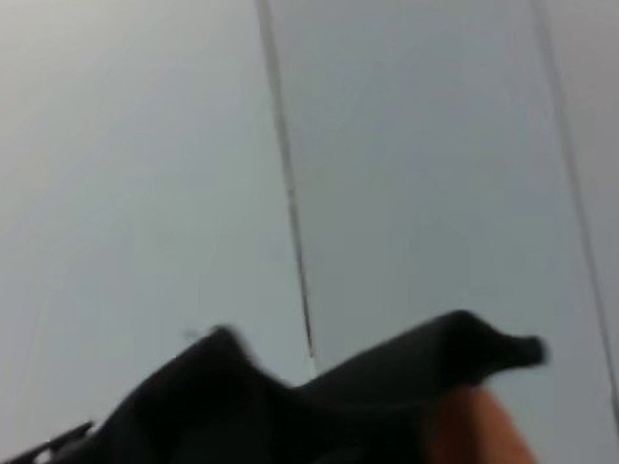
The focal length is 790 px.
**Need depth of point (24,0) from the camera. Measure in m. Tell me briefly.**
Somewhere near 0.77 m.

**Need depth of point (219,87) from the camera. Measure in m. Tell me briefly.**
Somewhere near 0.83 m.

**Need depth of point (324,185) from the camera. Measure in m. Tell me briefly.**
Somewhere near 0.79 m.

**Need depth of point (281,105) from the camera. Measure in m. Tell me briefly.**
Somewhere near 0.84 m.

